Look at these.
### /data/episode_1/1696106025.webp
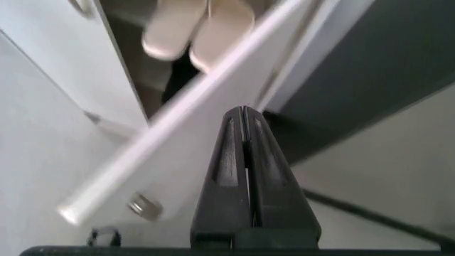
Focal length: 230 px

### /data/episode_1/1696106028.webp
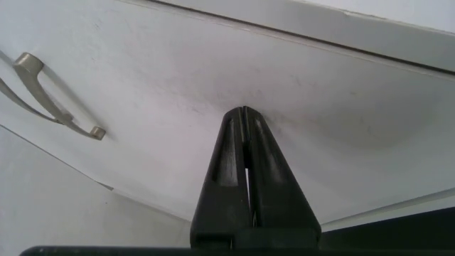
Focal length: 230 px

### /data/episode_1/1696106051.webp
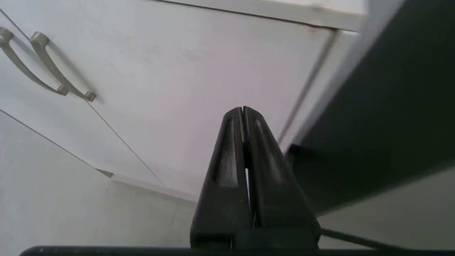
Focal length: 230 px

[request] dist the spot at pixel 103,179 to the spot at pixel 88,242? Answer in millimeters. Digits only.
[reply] 228
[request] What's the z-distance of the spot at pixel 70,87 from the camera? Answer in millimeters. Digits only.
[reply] 377
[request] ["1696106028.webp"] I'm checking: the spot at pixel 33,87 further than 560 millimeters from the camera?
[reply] no
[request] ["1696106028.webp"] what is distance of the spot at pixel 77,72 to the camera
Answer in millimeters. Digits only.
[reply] 234
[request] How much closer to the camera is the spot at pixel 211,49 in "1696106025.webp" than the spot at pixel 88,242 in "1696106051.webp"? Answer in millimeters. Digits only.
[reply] 361
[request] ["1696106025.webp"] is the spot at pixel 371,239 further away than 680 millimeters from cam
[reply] yes
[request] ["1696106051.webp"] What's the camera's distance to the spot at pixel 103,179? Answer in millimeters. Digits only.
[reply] 932
